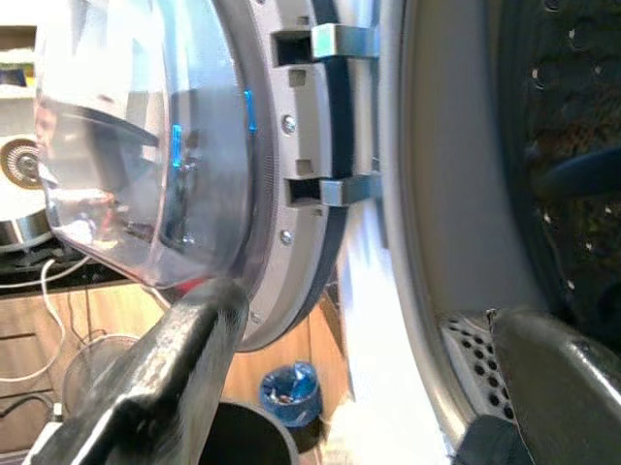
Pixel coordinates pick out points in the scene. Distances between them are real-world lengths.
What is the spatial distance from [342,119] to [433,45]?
0.06 meters

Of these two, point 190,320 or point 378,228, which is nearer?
point 190,320

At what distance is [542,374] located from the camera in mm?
79

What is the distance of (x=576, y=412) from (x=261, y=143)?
0.672 ft

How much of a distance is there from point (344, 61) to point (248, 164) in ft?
0.29

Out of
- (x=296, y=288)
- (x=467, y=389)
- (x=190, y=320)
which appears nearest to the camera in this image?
(x=190, y=320)

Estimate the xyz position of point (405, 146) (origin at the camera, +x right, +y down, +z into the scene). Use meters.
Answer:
(0.053, -0.047, 0.218)

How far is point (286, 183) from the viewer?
239mm

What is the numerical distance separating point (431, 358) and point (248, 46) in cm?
19.8

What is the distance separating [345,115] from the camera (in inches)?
8.63

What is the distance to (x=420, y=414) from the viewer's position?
223 millimetres

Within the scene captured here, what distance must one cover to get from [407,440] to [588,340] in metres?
0.19

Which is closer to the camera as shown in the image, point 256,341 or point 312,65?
point 312,65

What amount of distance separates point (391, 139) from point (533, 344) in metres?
0.15

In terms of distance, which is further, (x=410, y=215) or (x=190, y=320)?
(x=410, y=215)

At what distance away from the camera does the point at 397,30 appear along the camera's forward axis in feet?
0.65

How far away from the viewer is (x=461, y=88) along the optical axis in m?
0.22

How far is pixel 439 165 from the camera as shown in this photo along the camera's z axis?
0.744 feet

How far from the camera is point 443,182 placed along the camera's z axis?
0.23 meters

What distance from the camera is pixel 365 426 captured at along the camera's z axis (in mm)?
256

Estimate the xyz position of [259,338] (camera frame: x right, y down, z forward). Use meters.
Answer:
(-0.043, 0.092, 0.333)

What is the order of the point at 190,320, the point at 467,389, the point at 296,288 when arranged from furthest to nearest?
the point at 296,288
the point at 467,389
the point at 190,320

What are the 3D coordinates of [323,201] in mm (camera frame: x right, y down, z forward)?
(8, -18, 240)
